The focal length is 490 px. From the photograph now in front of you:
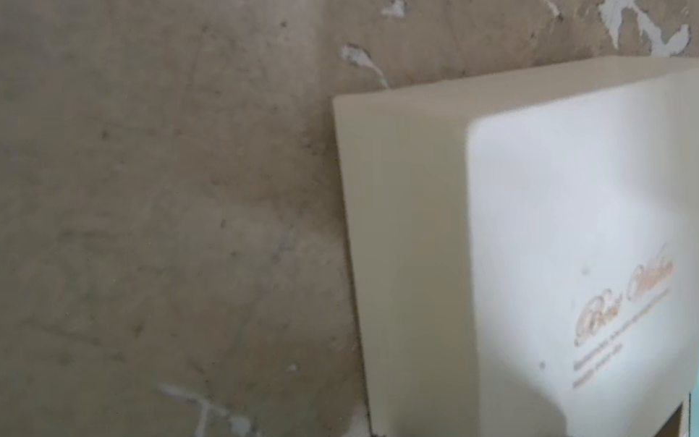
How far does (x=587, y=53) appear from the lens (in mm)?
128

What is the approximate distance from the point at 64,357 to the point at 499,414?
0.063 metres

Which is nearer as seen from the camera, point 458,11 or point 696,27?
point 458,11

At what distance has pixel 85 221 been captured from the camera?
79mm

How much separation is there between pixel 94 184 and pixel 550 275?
0.068 m

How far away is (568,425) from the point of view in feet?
0.285

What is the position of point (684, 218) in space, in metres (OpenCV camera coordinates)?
(0.077, 0.000, 0.098)

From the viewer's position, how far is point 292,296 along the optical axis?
97 mm

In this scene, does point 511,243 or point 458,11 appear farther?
point 458,11

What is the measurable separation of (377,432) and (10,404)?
2.36 inches

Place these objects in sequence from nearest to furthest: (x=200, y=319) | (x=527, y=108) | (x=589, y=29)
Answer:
(x=527, y=108) < (x=200, y=319) < (x=589, y=29)

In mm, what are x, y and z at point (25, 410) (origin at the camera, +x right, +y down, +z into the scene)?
(-42, 24, 81)

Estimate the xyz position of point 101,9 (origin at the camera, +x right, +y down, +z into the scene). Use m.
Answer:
(-0.032, -0.026, 0.075)

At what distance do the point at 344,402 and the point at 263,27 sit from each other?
0.232ft

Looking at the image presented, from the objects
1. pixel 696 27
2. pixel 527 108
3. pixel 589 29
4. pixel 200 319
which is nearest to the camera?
pixel 527 108

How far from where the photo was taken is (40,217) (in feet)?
0.252

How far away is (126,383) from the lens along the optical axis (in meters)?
0.087

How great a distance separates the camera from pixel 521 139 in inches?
2.59

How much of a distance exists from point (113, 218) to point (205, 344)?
2.4cm

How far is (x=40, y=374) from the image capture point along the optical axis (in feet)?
0.266

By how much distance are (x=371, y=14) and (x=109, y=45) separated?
4.2 centimetres

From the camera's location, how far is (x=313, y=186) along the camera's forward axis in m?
0.095

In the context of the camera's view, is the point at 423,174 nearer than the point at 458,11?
Yes
